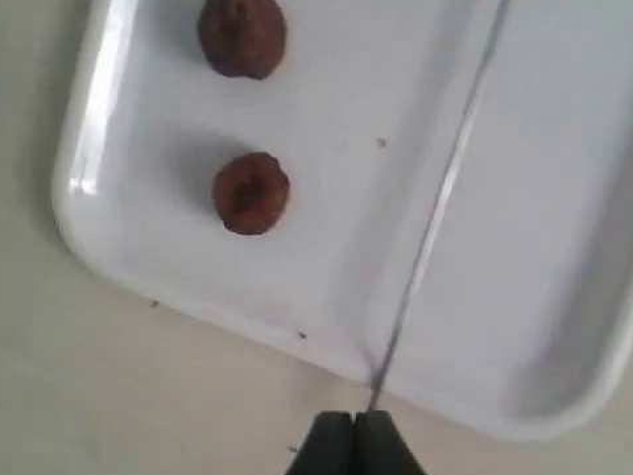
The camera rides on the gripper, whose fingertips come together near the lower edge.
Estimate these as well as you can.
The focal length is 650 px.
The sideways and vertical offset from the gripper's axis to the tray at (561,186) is 6.7 centimetres to the right and 2.8 centimetres up.
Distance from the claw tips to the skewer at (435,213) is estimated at 11.3 centimetres.
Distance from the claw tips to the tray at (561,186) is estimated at 12.6 centimetres.
